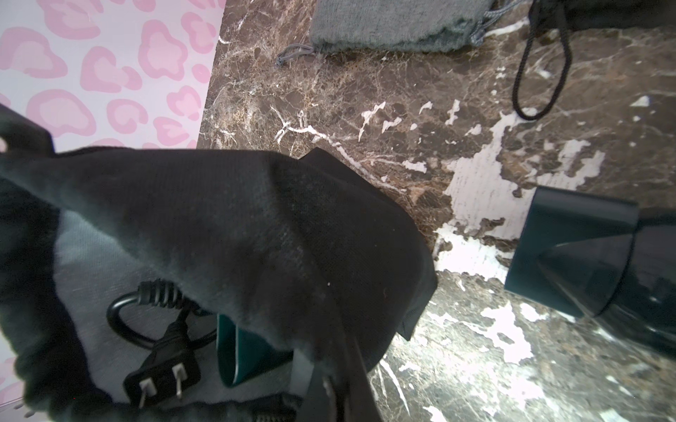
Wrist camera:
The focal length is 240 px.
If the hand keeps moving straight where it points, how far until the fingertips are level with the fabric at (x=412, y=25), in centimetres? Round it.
20

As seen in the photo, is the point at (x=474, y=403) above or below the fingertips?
below

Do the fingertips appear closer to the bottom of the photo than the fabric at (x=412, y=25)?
yes

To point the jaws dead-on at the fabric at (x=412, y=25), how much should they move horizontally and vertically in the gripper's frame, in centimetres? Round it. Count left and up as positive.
[-7, 13]

